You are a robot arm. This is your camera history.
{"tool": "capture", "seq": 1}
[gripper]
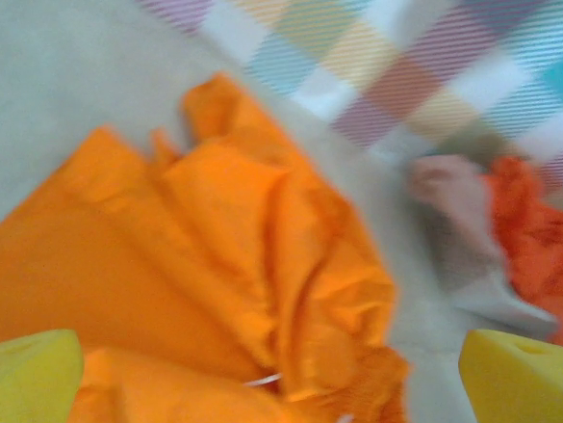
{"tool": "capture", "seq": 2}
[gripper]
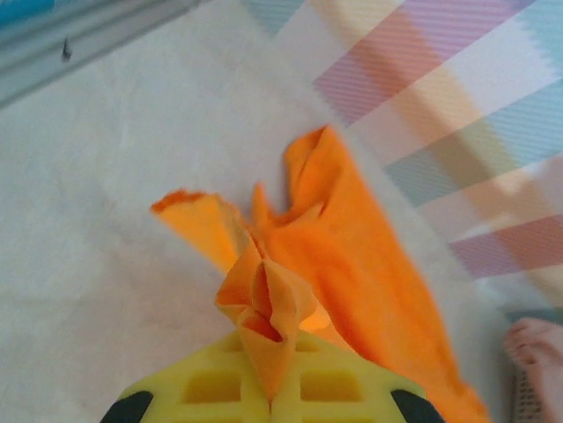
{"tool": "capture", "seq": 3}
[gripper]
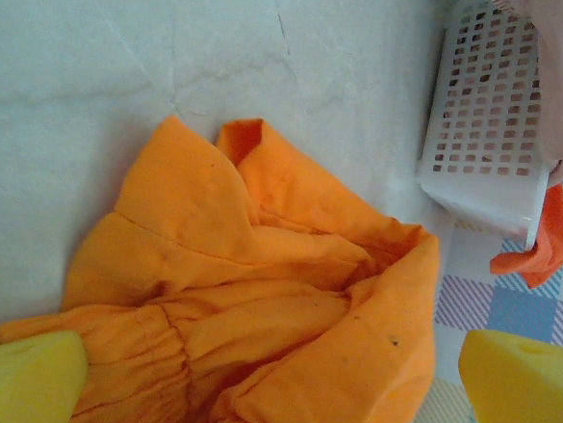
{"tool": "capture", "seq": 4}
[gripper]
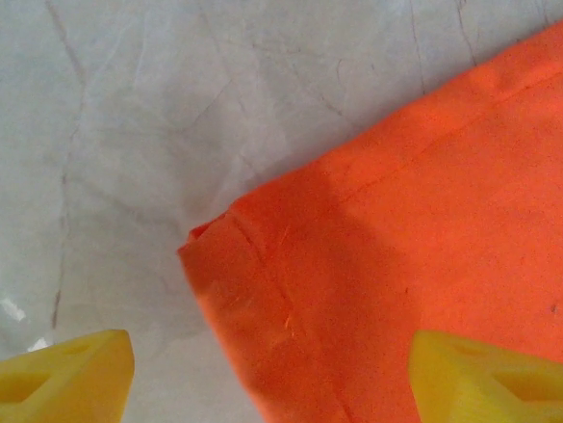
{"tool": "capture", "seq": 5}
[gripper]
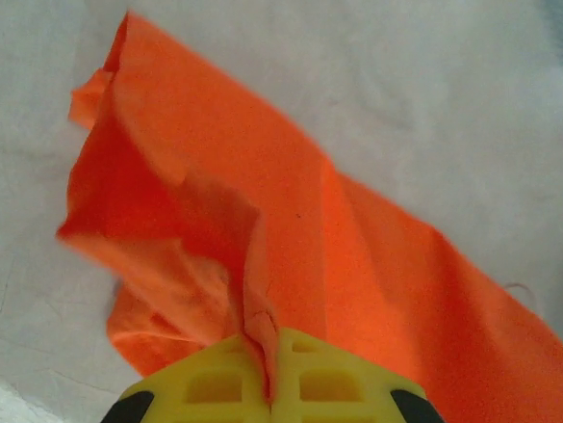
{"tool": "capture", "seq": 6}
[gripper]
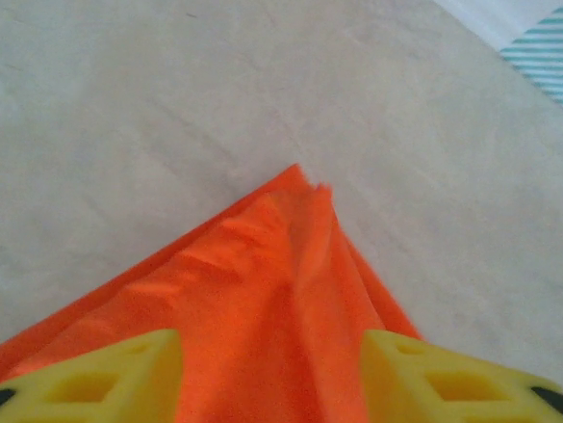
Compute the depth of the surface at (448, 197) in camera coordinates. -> The depth of the surface at (448, 197) is 305 mm.
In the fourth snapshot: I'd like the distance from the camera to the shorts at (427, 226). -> The camera is separated from the shorts at (427, 226) by 122 mm.
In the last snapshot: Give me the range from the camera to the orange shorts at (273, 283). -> From where the picture was taken, the orange shorts at (273, 283) are about 246 mm away.
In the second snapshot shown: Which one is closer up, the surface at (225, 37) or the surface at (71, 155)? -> Of the surface at (225, 37) and the surface at (71, 155), the one in front from the camera's view is the surface at (71, 155).
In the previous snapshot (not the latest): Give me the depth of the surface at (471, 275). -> The z-distance from the camera to the surface at (471, 275) is 330 mm.
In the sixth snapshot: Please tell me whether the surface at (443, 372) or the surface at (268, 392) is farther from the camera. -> Of the surface at (443, 372) and the surface at (268, 392), the more remote from the camera is the surface at (268, 392).
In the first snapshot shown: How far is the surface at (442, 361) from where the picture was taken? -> Looking through the camera, the surface at (442, 361) is about 518 mm away.
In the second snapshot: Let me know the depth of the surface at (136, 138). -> The z-distance from the camera to the surface at (136, 138) is 386 mm.
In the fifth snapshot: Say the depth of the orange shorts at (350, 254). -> From the look of it, the orange shorts at (350, 254) are 280 mm from the camera.
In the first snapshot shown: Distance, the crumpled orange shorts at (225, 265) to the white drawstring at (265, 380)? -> Straight-line distance, the crumpled orange shorts at (225, 265) to the white drawstring at (265, 380): 107 mm.
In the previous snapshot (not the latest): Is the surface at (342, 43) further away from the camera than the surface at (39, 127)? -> yes
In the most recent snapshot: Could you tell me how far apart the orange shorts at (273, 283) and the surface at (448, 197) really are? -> Straight-line distance, the orange shorts at (273, 283) to the surface at (448, 197): 161 mm.
